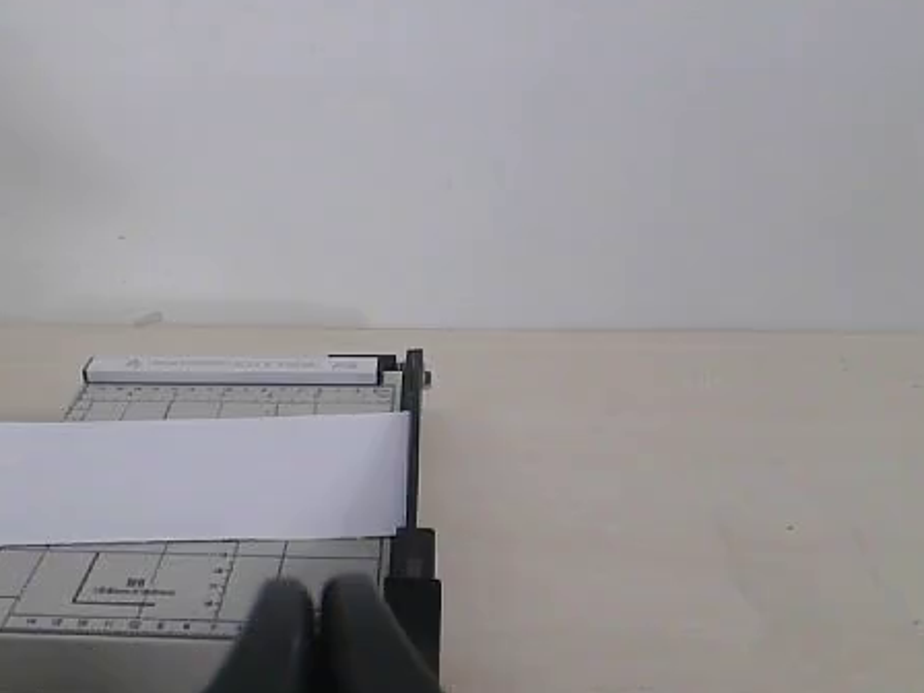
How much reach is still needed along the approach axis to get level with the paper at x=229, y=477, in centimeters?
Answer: 32.3
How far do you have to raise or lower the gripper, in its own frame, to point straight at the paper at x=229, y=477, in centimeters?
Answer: down 13.5
